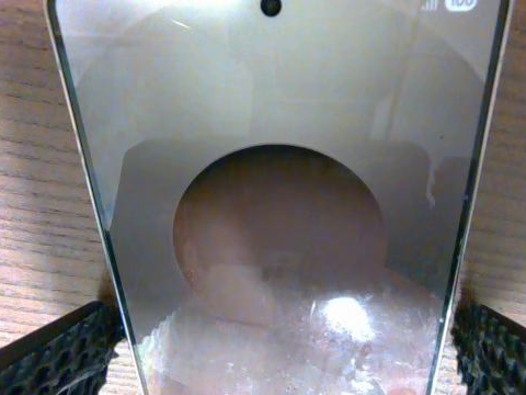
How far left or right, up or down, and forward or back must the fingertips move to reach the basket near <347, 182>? Not in the image
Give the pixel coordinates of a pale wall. Pale wall not visible
